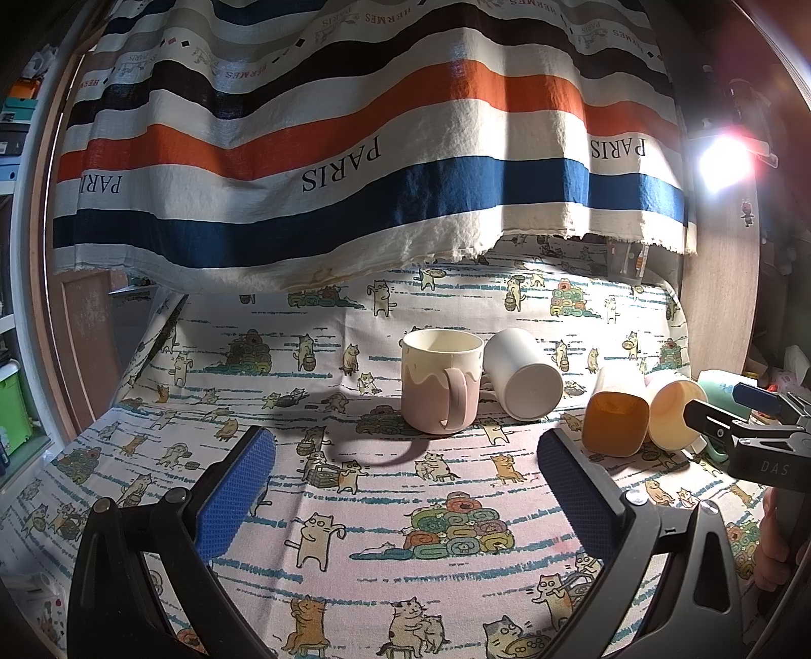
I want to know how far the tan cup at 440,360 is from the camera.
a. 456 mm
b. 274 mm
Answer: b. 274 mm
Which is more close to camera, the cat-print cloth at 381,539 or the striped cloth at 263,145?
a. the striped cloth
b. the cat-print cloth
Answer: b. the cat-print cloth
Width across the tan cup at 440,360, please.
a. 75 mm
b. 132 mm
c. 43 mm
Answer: a. 75 mm
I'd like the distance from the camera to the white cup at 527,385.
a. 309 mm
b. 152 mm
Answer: a. 309 mm
